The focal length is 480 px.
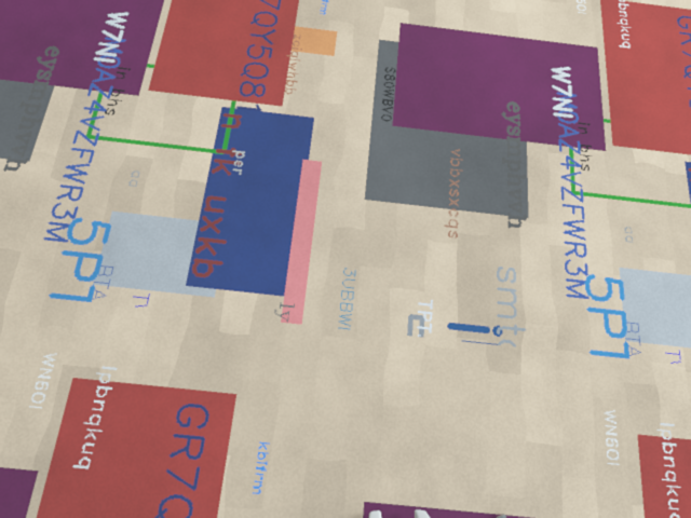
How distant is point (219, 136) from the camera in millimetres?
194

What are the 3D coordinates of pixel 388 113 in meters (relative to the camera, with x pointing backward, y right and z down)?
(-0.202, 0.018, -0.061)

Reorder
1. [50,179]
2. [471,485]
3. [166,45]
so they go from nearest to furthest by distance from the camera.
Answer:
[471,485] → [50,179] → [166,45]

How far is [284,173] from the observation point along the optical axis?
0.191m

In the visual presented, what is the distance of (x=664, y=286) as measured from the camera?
0.186 metres

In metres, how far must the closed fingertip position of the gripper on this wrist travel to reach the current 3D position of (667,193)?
0.167

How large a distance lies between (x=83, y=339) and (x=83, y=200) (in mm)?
53

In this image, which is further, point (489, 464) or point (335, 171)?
point (335, 171)

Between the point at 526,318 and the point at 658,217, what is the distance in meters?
0.073

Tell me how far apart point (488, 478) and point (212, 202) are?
0.140m

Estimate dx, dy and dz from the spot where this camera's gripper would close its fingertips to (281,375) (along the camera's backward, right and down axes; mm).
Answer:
(-14, -39, -42)

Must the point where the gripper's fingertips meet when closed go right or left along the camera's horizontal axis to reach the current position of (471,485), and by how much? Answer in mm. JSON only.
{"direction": "right", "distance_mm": 25}

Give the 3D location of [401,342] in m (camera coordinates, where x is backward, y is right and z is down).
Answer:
(-0.173, 0.020, 0.030)

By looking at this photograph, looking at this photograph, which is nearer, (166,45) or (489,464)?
(489,464)

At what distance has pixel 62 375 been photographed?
0.163 m

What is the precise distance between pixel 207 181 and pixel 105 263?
4.8 centimetres

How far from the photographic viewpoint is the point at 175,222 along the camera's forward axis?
7.15 inches

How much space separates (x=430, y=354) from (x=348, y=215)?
6.1cm

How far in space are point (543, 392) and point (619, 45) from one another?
16.4 centimetres

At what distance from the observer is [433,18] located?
0.717 ft

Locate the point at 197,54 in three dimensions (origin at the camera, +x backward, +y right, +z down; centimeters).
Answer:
(-20.5, -6.4, -8.8)

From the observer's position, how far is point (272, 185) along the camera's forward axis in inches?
7.43

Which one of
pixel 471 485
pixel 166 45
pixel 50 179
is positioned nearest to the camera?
pixel 471 485

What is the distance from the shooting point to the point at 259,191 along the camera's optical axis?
188 millimetres

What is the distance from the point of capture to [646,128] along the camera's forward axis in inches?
8.18

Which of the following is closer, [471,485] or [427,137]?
[471,485]
